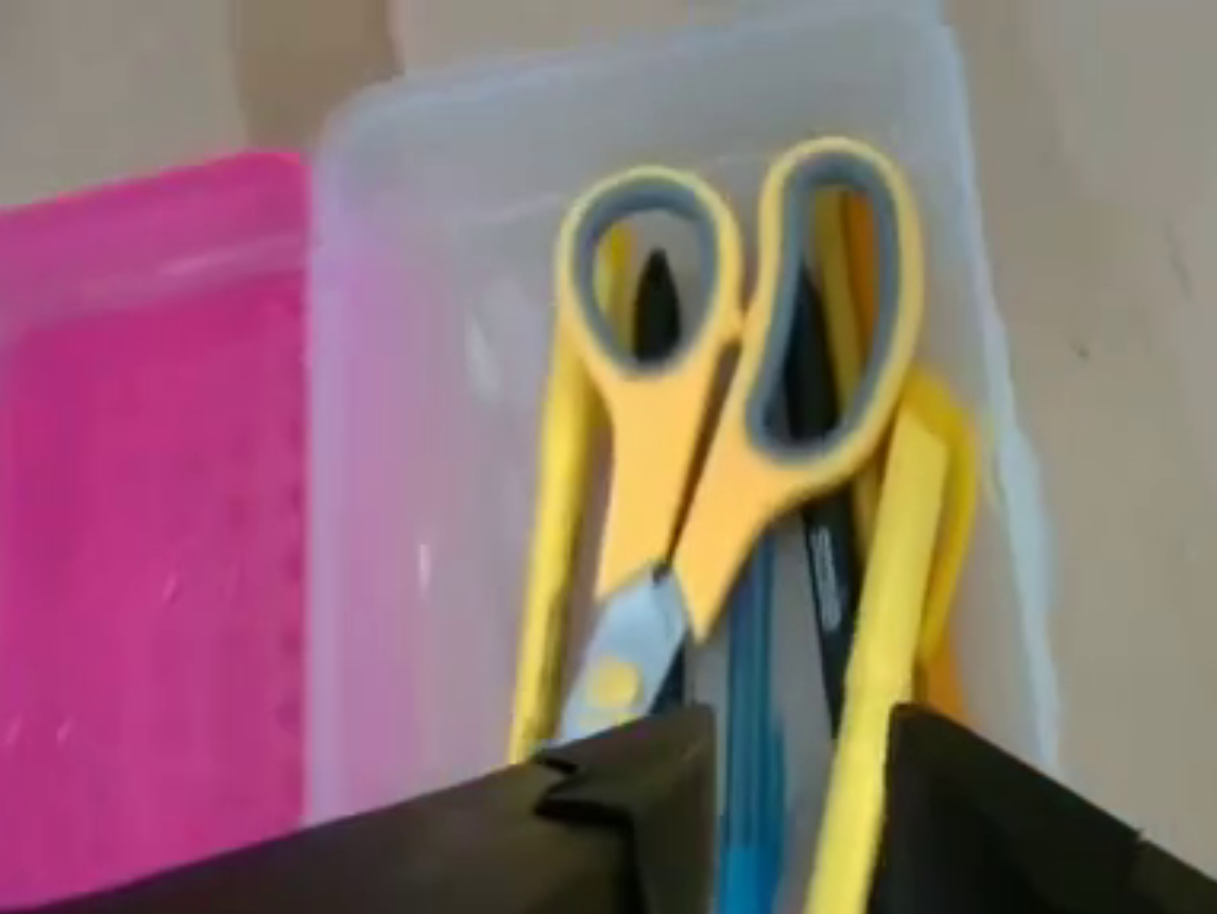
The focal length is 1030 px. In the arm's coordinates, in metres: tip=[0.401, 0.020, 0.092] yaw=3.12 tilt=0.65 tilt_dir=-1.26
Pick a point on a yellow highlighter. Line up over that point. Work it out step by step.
Yellow highlighter: pixel (919, 457)
Spot straight below the gripper: (846, 803)
Gap right in the picture ≈ 0.017 m
Gap up in the picture ≈ 0.064 m
Picture right, in the arm's axes = (cos(yaw), sin(yaw)) = (cos(3.12), sin(3.12)) = (-1.000, 0.022)
Picture up, in the arm's axes = (-sin(yaw), cos(yaw)) = (-0.022, -1.000)
Move = gap right × picture right + gap up × picture up = 0.017 × (-1.000, 0.022) + 0.064 × (-0.022, -1.000) = (-0.018, -0.064) m
Goal = tip + move = (0.401, 0.020) + (-0.018, -0.064) = (0.383, -0.044) m
Length of the move = √((-0.018)² + (-0.064)²) = 0.066 m
Lined up before the move (within 0.02 m)? 0.066 ≥ 0.02, so no
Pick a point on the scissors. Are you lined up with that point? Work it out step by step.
Scissors: pixel (708, 476)
Spot straight below the gripper: (846, 803)
Gap right in the picture ≈ -0.023 m
Gap up in the picture ≈ 0.063 m
Picture right, in the arm's axes = (cos(yaw), sin(yaw)) = (cos(3.12), sin(3.12)) = (-1.000, 0.022)
Picture up, in the arm's axes = (-sin(yaw), cos(yaw)) = (-0.022, -1.000)
Move = gap right × picture right + gap up × picture up = -0.023 × (-1.000, 0.022) + 0.063 × (-0.022, -1.000) = (0.022, -0.064) m
Goal = tip + move = (0.401, 0.020) + (0.022, -0.064) = (0.423, -0.044) m
Length of the move = √(0.022² + (-0.064)²) = 0.068 m
Lined up (within 0.02 m)? 0.068 ≥ 0.02, so no
